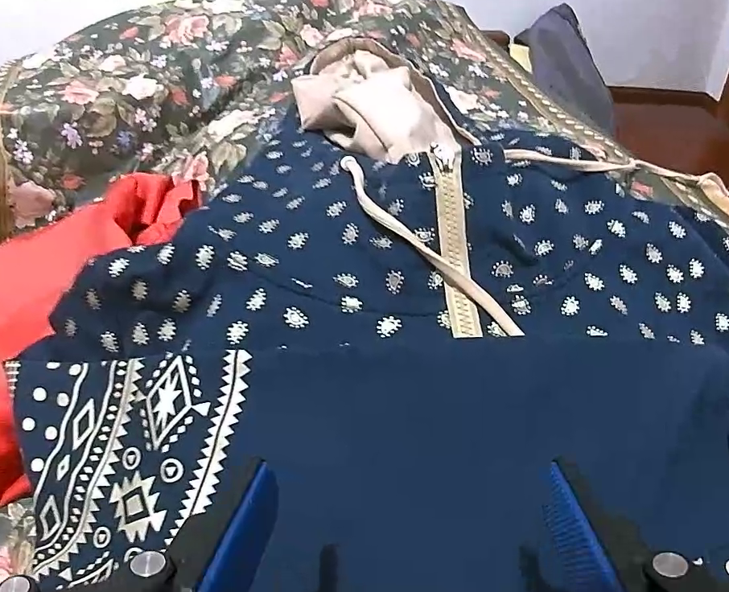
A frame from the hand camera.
Operator: How far is the patterned hoodie @ [369, 273] from where the picture was taken? Report lengths in mm. Roughly is fine. Format: JSON
Robot: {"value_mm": 255}
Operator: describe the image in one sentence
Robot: A navy hoodie with pale printed motifs lies on a floral-covered bed beside some red fabric, with two blue-edged gripper fingers in the foreground.
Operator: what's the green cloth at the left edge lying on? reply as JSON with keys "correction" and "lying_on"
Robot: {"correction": "the cloth at the left edge is red, not green", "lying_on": "floral bed cover"}
Operator: Is point [624, 110] nearer the camera than the flowered bed cover @ [152, 64] is? Format: JSON
Robot: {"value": false}
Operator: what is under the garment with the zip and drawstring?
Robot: A floral-patterned cover is under it.
